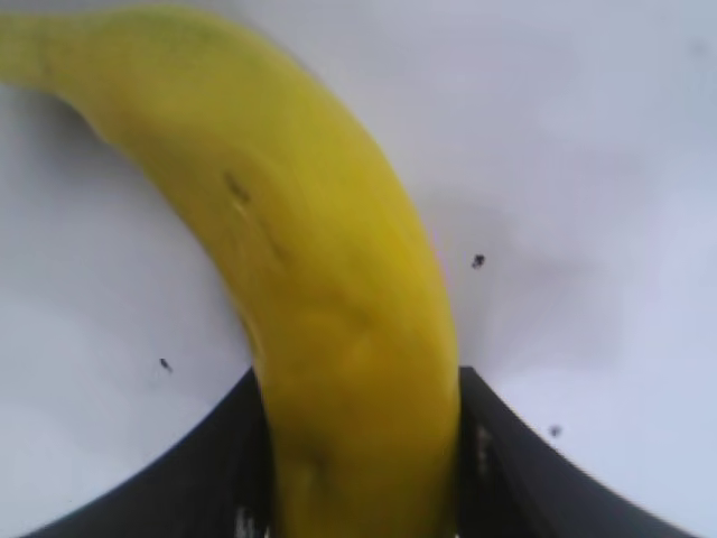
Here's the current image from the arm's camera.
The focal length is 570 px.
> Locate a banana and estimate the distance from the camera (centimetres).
(337,304), 9 cm
